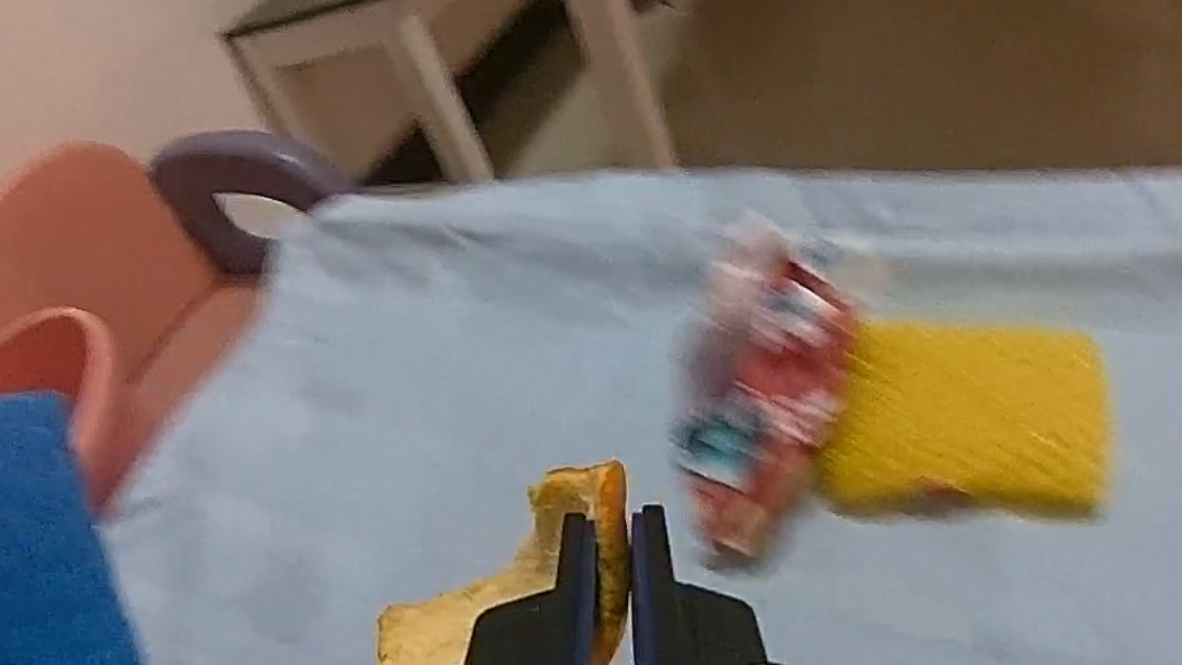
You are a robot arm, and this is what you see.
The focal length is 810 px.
the crumpled wrapper near (766, 389) - width: 4 cm.
the crumpled wrapper near (766, 389) max extent: 9 cm.
lens-to-crumpled wrapper near (766, 389) distance: 20 cm.
